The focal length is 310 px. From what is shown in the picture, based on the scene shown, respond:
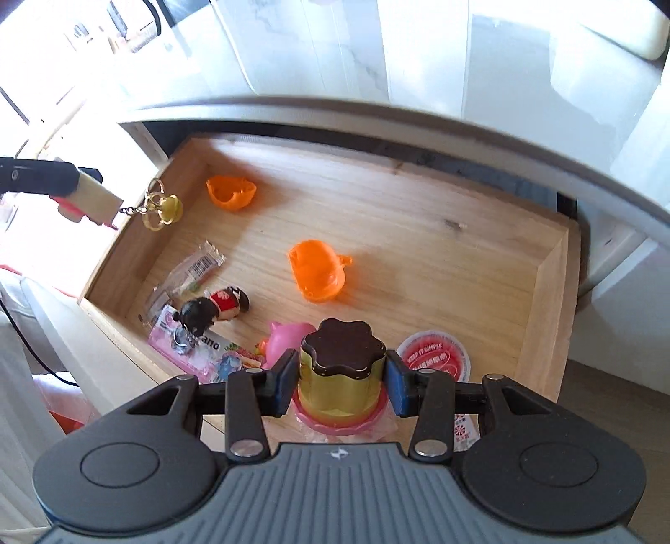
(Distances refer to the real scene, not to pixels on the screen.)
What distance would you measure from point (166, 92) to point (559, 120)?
0.26 meters

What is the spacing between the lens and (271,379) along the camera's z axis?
0.323ft

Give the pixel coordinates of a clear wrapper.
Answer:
(192,268)

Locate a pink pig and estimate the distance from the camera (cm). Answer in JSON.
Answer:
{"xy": [284, 338], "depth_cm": 23.0}

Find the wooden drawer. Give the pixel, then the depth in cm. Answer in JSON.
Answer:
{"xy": [550, 309], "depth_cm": 18.8}

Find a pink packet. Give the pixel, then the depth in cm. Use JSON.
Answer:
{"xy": [187, 351], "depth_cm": 24.8}

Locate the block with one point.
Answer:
[98, 198]

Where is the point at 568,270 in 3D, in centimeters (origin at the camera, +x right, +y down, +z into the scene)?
(16.3, -0.7, 17.8)

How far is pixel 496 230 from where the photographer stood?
239 mm

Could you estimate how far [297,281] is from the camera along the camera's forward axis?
263 millimetres

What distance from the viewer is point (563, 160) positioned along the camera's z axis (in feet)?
0.32

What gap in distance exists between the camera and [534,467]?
0.139 ft

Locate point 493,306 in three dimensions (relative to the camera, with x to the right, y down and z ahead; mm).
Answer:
(130, 22, 240)

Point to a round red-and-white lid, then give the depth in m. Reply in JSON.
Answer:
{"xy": [435, 360], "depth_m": 0.222}

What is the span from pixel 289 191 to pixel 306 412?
251mm

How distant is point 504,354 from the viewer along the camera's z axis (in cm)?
22.3

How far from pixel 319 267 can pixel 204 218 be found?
167mm

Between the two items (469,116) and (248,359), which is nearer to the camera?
(469,116)

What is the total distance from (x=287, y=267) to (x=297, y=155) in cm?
10.4

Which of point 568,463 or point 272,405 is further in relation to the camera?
point 272,405

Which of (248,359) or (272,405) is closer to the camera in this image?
(272,405)

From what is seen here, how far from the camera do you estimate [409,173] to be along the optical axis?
232mm

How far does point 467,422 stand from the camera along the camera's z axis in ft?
0.65
